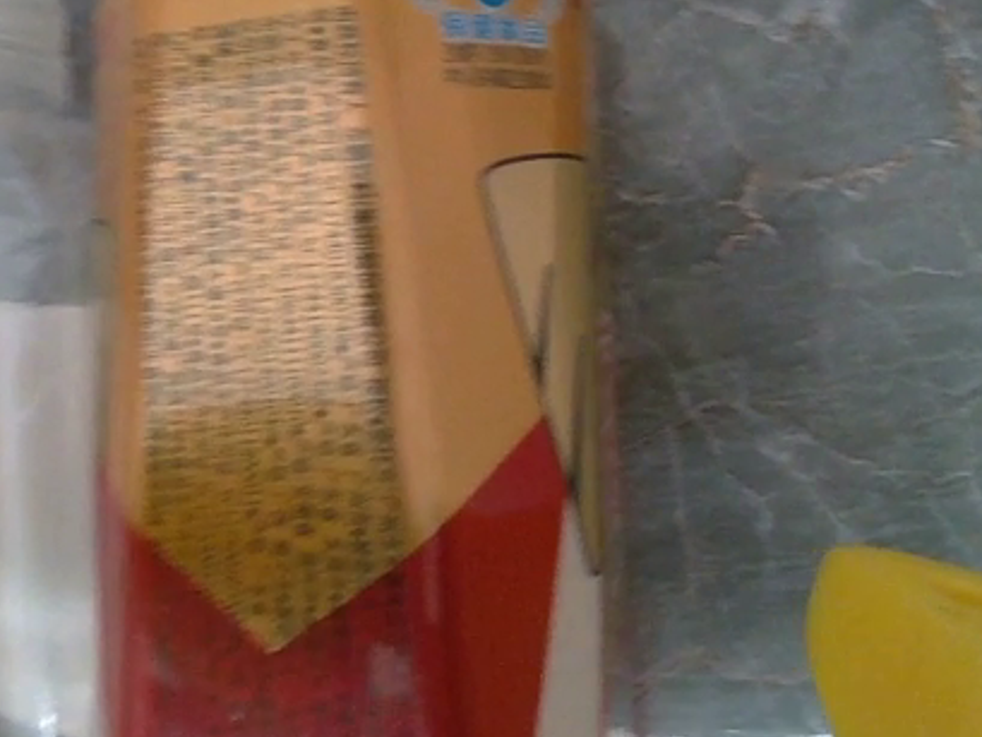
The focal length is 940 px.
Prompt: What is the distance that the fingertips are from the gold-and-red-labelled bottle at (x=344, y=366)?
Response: 22 mm

